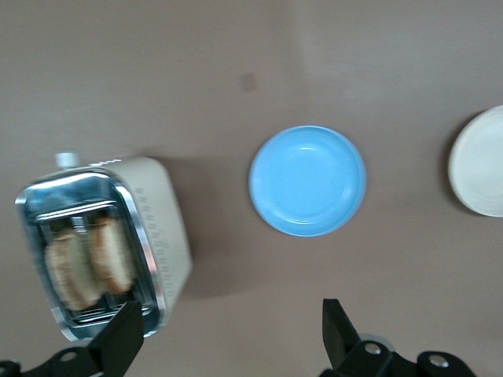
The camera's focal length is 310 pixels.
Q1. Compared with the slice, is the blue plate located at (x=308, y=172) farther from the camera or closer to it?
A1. Farther

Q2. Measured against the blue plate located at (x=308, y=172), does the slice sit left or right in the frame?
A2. Left

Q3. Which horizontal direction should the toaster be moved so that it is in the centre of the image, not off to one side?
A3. Right

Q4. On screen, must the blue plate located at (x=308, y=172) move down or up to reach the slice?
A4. Down

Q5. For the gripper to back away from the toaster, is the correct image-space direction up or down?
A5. Down

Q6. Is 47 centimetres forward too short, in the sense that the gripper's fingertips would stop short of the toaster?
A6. No

